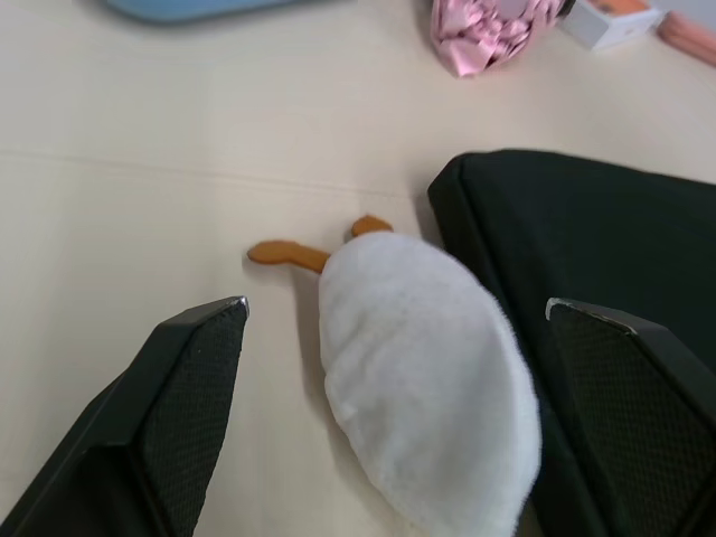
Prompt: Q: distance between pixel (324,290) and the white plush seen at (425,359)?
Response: 4.5 centimeters

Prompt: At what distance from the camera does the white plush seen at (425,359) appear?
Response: 13.1 centimeters

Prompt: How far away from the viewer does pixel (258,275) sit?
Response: 16.7 centimeters

